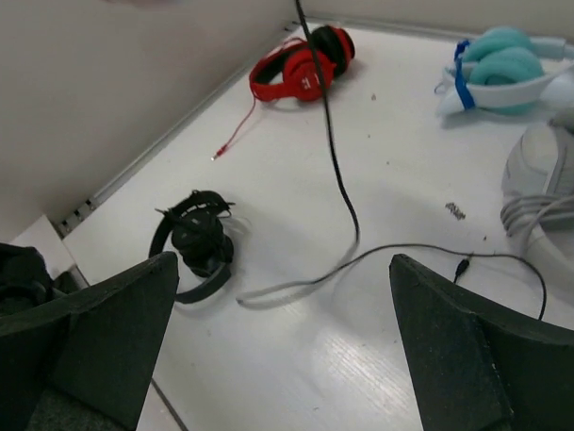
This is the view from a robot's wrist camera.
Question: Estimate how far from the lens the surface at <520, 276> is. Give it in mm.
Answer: The surface at <520, 276> sits about 372 millimetres away.

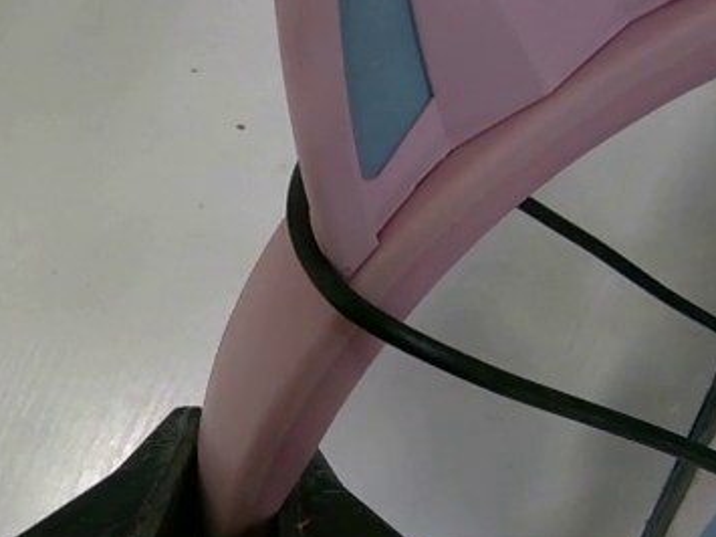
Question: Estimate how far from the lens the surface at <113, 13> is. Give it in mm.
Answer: The surface at <113, 13> sits about 324 millimetres away.

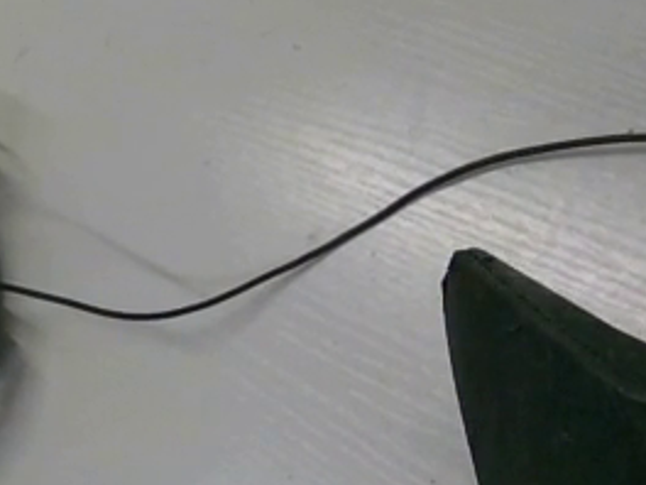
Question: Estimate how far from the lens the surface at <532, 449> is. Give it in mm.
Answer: The surface at <532, 449> sits about 117 millimetres away.

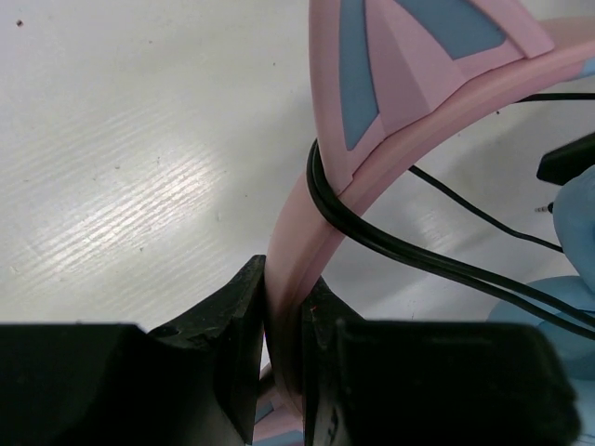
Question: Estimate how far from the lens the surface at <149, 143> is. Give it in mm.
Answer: The surface at <149, 143> sits about 236 millimetres away.

